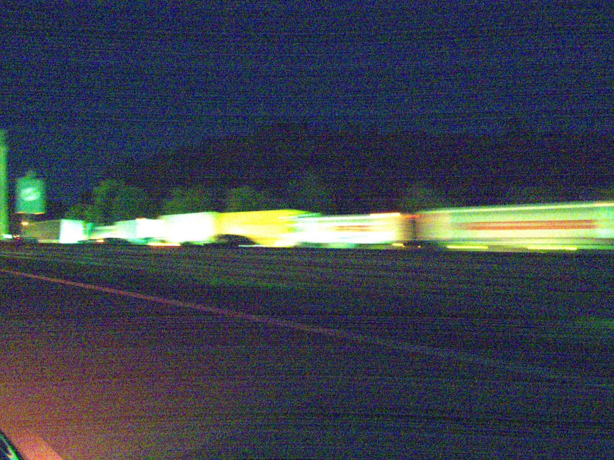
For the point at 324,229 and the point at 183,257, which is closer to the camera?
the point at 183,257

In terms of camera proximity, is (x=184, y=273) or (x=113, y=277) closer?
(x=184, y=273)

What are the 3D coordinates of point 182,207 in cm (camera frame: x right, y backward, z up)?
(-1768, -5335, 304)

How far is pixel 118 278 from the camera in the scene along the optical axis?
1245 cm

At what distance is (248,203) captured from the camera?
45.6m

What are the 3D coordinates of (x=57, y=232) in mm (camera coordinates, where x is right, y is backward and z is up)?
(-30624, -45091, -346)

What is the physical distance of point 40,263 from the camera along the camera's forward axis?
694 inches

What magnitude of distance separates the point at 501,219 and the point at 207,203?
4102 centimetres

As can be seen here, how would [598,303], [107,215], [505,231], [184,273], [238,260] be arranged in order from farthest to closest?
1. [107,215]
2. [505,231]
3. [184,273]
4. [238,260]
5. [598,303]

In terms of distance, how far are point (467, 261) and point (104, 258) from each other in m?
12.0

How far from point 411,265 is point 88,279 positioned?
35.4 feet

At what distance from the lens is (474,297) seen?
19.2 feet

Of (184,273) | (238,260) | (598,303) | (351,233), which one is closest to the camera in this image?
(598,303)

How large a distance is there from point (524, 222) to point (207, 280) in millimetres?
12820

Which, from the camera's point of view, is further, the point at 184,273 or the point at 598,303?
the point at 184,273

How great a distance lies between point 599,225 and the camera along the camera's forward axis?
47.7ft

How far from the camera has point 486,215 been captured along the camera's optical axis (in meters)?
16.8

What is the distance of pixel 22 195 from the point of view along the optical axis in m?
20.8

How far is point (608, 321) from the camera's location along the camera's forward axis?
4.94 m

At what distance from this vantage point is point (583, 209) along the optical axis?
1493 centimetres

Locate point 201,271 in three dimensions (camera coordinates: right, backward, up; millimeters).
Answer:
(-2806, -9964, -1077)

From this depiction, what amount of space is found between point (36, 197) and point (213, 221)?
14.5 meters

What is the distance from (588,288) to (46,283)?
13.4 metres
